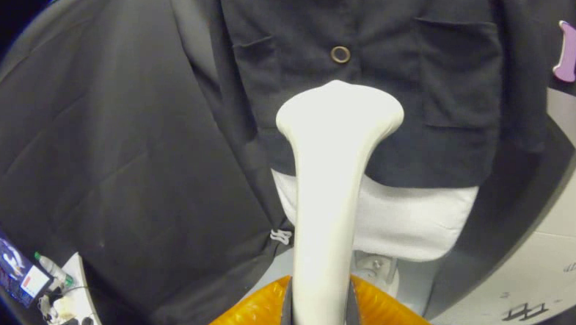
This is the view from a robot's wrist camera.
Input: What's the z-distance of the black shirt at pixel (360, 26) from the camera, in cm? A rough figure will do. Write numbers in words.
Output: twenty-two centimetres
Input: What's the z-distance of the white garment steamer at pixel (327, 209) from the camera, in cm? A rough figure will do. Write numbers in words.
Output: thirteen centimetres
Input: What's the z-distance of point (151, 275) from the camera, in cm? A rough figure will do. Write numbers in words.
Output: eighty-five centimetres
